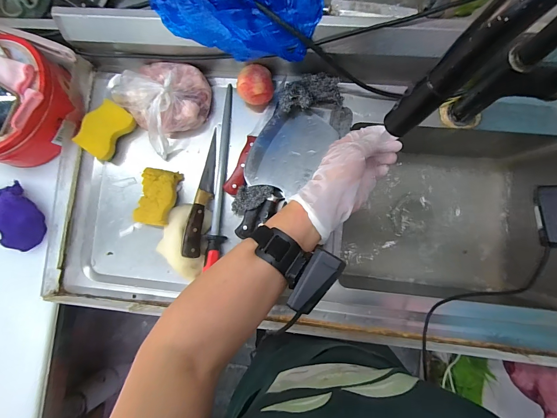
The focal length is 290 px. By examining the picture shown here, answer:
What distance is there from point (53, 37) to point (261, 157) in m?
0.440

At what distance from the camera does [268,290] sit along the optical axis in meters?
0.309

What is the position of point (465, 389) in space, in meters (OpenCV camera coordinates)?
(0.608, 0.584, 0.949)

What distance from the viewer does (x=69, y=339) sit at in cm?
63.3

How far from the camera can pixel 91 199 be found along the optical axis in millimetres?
578

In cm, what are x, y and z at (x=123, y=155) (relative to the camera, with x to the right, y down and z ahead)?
(-31.4, -10.9, 59.5)

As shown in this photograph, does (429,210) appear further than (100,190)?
Yes

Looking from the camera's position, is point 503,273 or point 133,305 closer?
point 133,305

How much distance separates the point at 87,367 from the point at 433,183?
3.110ft

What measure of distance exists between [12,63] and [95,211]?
0.905 feet

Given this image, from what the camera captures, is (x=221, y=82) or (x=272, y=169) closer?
(x=272, y=169)

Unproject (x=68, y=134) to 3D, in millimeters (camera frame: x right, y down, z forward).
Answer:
(-402, -142, 560)

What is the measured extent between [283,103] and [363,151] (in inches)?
9.03

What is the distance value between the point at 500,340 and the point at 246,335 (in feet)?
1.566

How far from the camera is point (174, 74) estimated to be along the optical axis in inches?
20.44

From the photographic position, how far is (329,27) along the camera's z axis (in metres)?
0.448

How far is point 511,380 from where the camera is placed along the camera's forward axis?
0.758 meters

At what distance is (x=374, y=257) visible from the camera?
70.8 cm

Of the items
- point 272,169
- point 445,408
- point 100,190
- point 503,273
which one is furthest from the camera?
point 503,273

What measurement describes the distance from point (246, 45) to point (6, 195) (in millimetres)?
534

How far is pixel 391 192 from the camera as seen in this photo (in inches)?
28.17

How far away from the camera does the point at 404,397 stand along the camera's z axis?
0.219 metres

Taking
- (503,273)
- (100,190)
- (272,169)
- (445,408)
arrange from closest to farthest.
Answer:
(445,408) → (272,169) → (100,190) → (503,273)
